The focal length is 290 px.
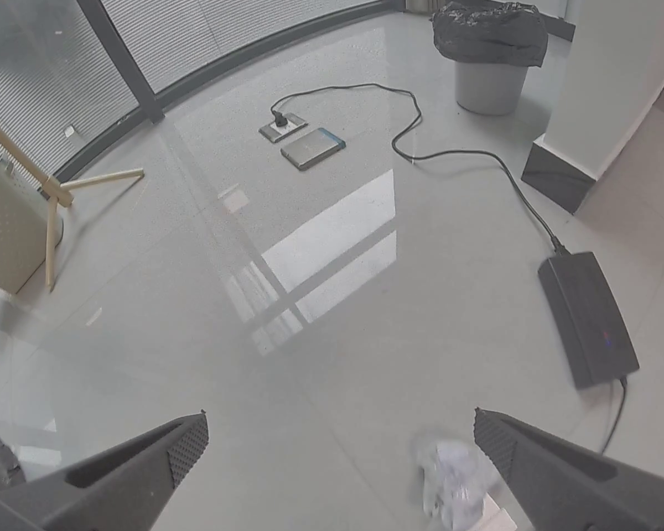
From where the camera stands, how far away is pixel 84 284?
0.631 metres

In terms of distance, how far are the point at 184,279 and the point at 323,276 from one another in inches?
11.82

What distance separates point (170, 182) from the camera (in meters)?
0.769

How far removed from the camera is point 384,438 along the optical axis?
13.47 inches

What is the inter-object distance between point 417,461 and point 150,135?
1.366 m

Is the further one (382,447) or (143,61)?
(143,61)

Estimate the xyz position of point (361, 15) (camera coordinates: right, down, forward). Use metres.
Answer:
(0.156, -1.397, 1.300)

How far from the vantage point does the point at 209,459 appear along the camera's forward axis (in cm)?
36.3

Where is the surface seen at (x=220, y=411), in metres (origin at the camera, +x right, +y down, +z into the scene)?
(-0.177, 0.228, 0.403)

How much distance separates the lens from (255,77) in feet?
3.516

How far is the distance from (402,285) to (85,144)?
152.4 centimetres

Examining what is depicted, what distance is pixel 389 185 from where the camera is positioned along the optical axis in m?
0.579

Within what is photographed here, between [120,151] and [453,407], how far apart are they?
1446mm

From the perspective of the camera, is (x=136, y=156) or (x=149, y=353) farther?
(x=136, y=156)

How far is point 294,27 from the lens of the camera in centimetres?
122.3

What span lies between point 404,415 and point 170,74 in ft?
5.114

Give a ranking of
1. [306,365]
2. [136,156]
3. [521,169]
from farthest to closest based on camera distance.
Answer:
[136,156] > [521,169] > [306,365]

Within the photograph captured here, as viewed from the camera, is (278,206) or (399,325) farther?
(278,206)

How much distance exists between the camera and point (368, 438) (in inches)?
13.64

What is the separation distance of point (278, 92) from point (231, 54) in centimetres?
54.1

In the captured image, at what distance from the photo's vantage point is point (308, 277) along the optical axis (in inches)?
19.71

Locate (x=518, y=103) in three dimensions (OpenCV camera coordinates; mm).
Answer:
(529, -467, 667)

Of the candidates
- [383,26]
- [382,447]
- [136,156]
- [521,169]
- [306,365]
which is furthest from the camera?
[383,26]
